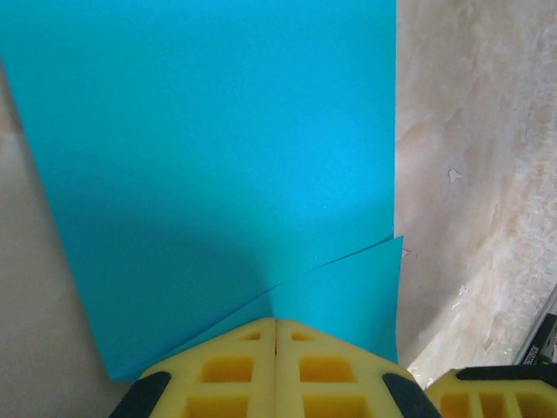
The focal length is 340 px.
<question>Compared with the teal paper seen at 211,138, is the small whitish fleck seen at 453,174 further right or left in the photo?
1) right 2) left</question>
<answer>1</answer>
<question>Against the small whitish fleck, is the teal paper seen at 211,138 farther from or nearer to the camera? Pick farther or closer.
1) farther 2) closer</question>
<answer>2</answer>
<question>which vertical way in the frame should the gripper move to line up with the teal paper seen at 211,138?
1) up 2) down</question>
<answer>1</answer>
